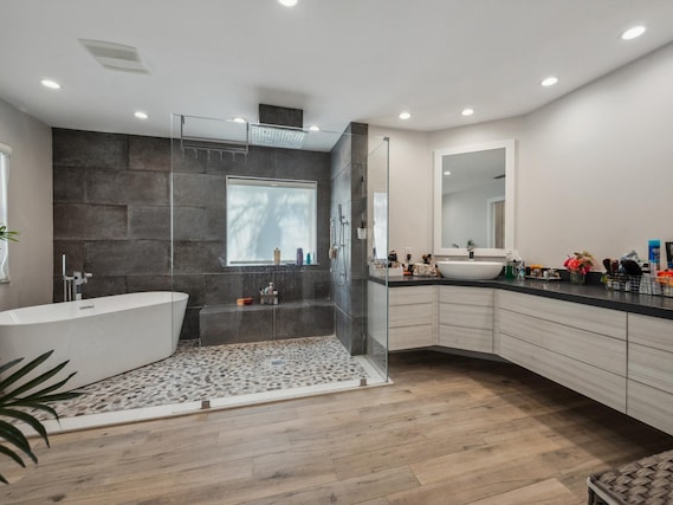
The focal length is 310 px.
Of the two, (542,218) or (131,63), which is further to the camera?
(542,218)

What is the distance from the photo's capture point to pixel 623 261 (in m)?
2.06

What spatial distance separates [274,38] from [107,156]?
2.90 metres

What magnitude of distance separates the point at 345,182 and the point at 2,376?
3.50 m

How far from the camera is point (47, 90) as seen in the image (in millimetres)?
2845

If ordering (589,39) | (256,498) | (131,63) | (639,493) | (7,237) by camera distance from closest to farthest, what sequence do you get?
(639,493), (256,498), (589,39), (131,63), (7,237)

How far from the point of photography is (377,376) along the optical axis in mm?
2835

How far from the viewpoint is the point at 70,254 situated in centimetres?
376

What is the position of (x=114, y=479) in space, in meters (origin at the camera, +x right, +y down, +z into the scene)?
(-1.17, 1.20, 1.71)

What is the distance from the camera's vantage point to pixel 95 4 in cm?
183

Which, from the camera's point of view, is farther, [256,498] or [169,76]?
[169,76]

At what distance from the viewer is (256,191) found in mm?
2904

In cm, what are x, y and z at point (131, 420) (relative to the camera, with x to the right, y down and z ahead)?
(-141, 116, 223)

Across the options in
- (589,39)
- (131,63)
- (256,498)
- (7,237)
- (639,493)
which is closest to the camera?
(639,493)

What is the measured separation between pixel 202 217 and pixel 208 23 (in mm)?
1496

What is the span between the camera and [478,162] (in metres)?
3.27

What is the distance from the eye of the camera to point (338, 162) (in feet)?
10.9

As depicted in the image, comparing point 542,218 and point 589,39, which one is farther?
point 542,218

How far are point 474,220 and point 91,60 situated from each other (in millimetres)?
3554

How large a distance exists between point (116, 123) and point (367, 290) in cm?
329

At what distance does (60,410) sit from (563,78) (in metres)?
4.58

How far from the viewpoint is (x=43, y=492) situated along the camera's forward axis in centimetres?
164

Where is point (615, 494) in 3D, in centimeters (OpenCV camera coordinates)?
(90, 78, 96)
